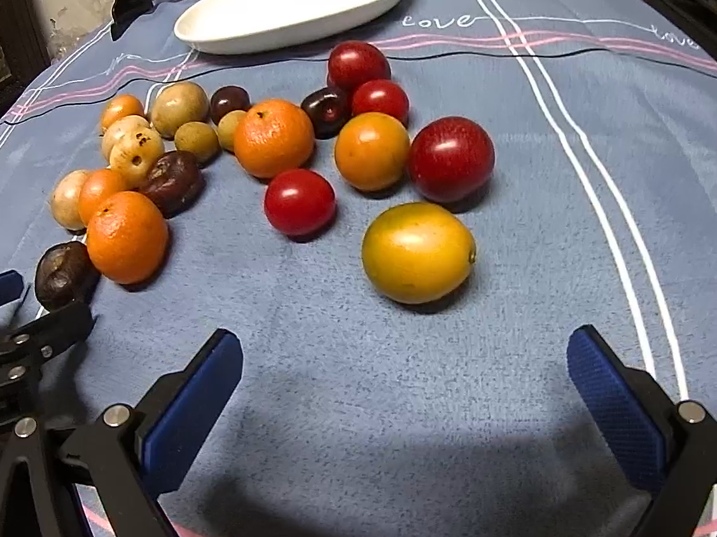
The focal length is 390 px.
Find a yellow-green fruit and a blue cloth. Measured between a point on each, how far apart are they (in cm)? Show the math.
Yellow-green fruit: at (417, 250), depth ≈ 13.3 cm
Blue cloth: at (392, 459), depth ≈ 11.1 cm
Difference across the image ≈ 6.9 cm
Depth difference = 13.3 - 11.1 = 2.2 cm
Distance = √(difference across the image² + depth difference²) = √(6.9² + 2.2²) = 7.2 cm
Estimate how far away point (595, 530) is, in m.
0.086
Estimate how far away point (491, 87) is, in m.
0.248
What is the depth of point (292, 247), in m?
0.173
